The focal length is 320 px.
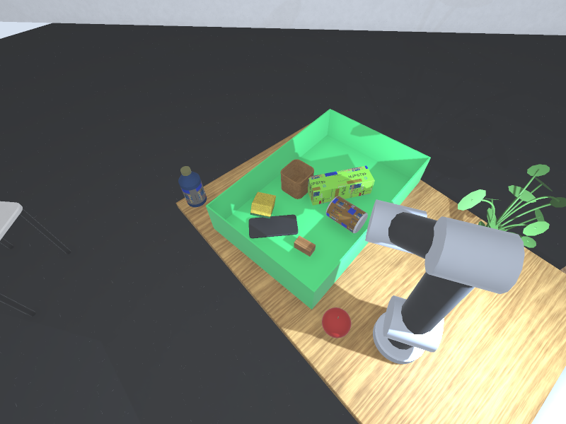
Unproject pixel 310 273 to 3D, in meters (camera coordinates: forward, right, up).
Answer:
(0.908, 0.080, -0.176)

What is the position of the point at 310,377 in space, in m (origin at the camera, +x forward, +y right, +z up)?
(1.492, 0.129, -0.781)

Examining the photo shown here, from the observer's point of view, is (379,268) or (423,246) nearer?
(423,246)

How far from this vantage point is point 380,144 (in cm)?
111.2

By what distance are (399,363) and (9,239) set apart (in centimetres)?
236.8

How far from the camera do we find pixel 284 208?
3.439ft

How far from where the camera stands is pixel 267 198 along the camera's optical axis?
100.5 centimetres

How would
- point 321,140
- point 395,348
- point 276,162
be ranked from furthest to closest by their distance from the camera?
1. point 321,140
2. point 276,162
3. point 395,348

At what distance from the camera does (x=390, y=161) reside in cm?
112.9

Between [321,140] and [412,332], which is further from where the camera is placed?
[321,140]

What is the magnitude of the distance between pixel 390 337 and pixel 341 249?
12.46 inches

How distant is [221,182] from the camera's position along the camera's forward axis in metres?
1.13

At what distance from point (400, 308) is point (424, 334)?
0.221 feet

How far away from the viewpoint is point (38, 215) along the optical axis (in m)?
2.10

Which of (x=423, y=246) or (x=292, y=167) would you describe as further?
(x=292, y=167)

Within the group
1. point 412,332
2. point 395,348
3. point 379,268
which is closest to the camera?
point 412,332

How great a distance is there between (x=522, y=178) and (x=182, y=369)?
8.076 feet

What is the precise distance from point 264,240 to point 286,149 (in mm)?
328

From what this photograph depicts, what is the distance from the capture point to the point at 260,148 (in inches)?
96.21

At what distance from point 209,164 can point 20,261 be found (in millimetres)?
1302

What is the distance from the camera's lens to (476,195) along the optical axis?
0.66 meters

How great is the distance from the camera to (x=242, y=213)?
3.412 feet

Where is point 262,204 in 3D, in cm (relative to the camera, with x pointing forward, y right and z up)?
(95.6, -6.1, 2.3)
